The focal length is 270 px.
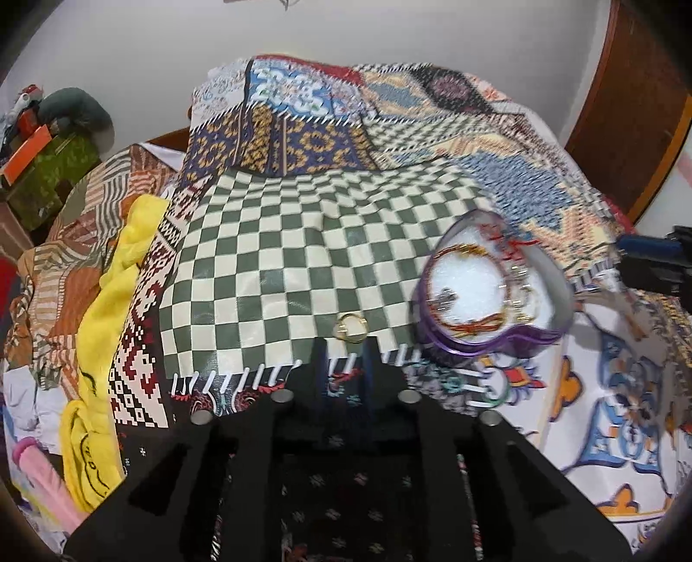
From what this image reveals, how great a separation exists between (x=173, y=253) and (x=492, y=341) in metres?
0.230

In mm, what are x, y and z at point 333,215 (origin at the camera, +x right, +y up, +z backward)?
(-9, 46, -191)

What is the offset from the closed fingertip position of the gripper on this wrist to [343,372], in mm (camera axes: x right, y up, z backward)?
(-1, -14, -2)

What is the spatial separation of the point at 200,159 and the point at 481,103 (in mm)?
590

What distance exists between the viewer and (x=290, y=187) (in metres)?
0.218

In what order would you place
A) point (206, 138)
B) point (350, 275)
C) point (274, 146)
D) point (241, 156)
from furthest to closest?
point (206, 138) > point (274, 146) > point (241, 156) > point (350, 275)

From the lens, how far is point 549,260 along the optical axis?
135 mm

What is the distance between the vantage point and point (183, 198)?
0.246 m

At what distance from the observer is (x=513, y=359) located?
13.6cm

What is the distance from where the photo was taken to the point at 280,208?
0.603 ft

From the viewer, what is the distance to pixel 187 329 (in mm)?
132

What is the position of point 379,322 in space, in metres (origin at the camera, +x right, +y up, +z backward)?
(0.019, -0.026, -0.157)

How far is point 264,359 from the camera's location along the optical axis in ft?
0.442

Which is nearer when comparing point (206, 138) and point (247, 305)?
point (247, 305)

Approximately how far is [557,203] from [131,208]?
53.5cm

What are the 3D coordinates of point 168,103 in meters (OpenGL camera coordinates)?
(-0.842, 0.830, -0.833)

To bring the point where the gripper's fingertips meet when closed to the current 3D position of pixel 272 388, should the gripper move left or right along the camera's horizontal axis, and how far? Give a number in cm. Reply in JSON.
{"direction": "left", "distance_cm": 3.9}

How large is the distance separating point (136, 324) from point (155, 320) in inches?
0.94

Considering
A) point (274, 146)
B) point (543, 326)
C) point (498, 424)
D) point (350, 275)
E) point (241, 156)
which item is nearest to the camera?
point (498, 424)

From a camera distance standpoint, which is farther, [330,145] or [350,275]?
[330,145]

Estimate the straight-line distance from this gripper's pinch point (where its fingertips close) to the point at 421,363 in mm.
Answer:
46

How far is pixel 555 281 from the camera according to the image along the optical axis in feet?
0.427

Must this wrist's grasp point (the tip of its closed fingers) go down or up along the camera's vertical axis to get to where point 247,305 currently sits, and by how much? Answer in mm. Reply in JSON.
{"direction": "up", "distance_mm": 19}

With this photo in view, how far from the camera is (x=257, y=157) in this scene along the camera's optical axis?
0.775 ft

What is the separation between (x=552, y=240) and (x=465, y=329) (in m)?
0.144

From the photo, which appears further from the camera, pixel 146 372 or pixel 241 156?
pixel 241 156

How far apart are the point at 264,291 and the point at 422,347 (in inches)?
3.84
